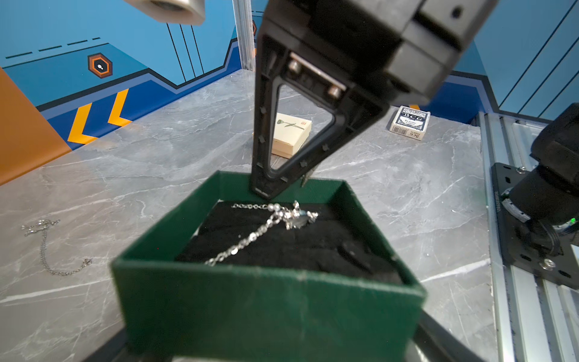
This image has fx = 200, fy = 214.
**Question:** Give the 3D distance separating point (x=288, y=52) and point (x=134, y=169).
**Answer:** 40.7 cm

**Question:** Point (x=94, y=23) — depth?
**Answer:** 41.7 cm

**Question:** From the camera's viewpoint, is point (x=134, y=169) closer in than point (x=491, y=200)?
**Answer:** Nope

